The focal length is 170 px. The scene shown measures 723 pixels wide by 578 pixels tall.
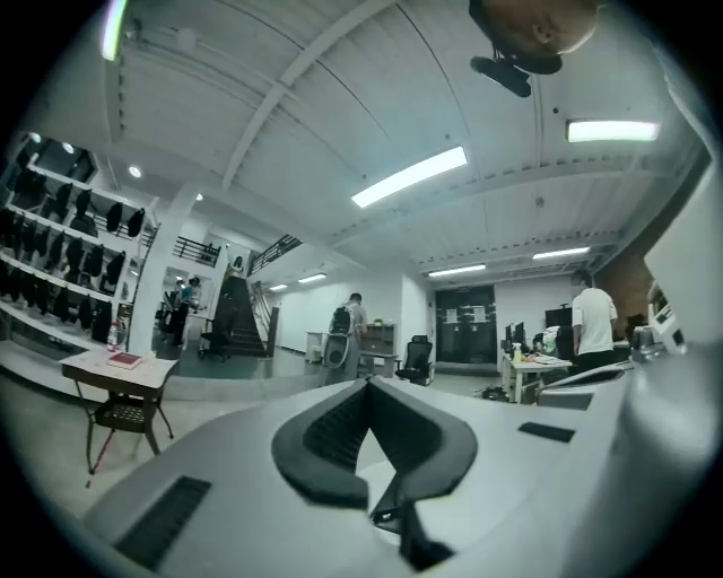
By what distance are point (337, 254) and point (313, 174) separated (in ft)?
5.619

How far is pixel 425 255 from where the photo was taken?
11.863 feet

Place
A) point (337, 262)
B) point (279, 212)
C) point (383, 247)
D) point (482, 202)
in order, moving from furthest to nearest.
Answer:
point (337, 262), point (383, 247), point (279, 212), point (482, 202)

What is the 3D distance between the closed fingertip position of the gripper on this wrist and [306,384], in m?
3.004

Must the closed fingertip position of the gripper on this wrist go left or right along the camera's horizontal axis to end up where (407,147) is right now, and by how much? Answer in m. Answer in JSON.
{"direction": "right", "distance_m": 0.430}

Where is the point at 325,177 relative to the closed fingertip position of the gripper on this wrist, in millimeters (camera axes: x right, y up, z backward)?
(-473, 1471, -1725)

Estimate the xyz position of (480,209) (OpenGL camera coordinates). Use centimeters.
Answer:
(169.9, 121.7, -204.7)

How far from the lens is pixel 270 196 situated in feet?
6.921

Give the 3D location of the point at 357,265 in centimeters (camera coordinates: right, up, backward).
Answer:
(-14.1, 61.3, -382.6)

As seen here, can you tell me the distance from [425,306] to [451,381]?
6.272 feet

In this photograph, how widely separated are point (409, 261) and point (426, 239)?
0.834 metres

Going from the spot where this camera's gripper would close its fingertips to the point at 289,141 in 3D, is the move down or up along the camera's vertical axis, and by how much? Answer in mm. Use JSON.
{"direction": "up", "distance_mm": 1623}

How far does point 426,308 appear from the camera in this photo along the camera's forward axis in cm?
431.5

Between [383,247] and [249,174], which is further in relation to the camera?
[383,247]

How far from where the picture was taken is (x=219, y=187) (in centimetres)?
163.5

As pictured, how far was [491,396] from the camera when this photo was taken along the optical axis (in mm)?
1474

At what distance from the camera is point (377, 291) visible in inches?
145.81

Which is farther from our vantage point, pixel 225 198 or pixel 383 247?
pixel 383 247

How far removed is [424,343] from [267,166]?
3.646 m

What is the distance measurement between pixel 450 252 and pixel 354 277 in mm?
2286

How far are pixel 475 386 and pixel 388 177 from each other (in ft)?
12.577

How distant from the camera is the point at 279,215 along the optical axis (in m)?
2.356

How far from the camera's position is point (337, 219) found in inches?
104.23

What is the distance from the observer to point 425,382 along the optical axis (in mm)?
3036

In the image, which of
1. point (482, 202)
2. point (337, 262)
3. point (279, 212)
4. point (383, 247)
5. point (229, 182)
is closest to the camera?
point (229, 182)

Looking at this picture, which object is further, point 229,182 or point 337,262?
point 337,262

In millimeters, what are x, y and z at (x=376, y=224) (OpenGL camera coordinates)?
(197, 1048, -2478)
